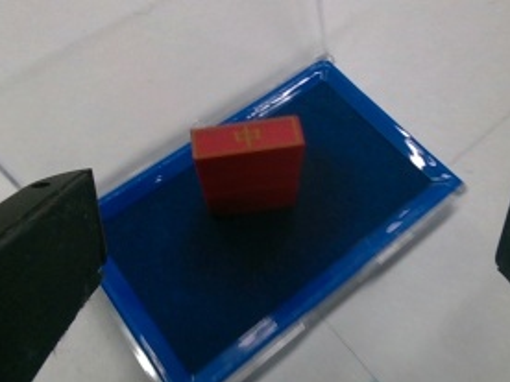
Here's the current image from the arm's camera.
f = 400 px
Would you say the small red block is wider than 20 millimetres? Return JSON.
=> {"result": true}
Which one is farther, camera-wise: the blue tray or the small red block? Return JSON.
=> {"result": "blue tray"}
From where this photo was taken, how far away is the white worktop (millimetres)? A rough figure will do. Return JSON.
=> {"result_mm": 196}
